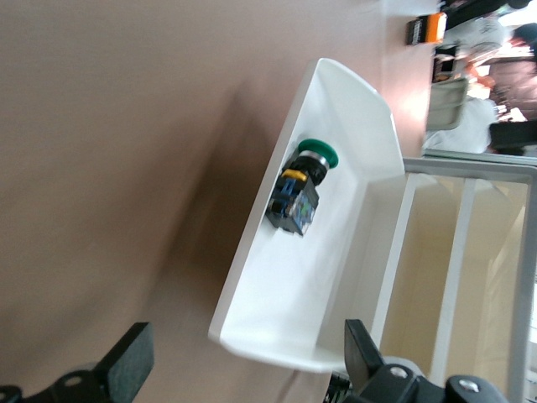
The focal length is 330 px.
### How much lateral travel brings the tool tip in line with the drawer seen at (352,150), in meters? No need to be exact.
right: 0.11m

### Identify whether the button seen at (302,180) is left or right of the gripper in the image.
right

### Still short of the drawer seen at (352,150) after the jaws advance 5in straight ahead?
yes

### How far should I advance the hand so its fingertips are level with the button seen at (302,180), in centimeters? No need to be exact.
12cm

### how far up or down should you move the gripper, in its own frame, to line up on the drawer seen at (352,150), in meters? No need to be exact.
up: 0.11m

